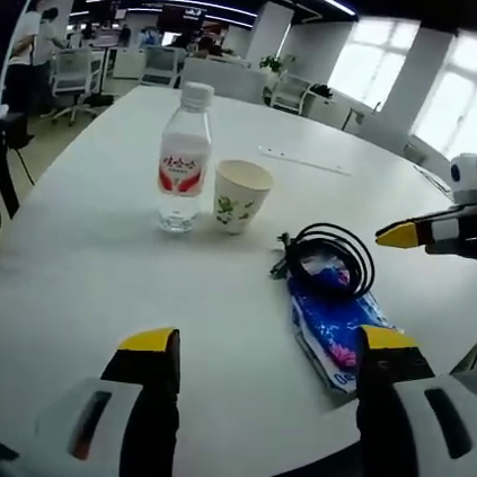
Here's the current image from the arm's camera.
Query: Would you mind estimating how wide the paper cup is?
Result: 6.1cm
Query: Between the paper cup and the white cap, what's closest to the camera?
Result: the white cap
Query: How far is the white cap at x=197, y=94 located from the paper cup at x=243, y=188?
Result: 11.6cm
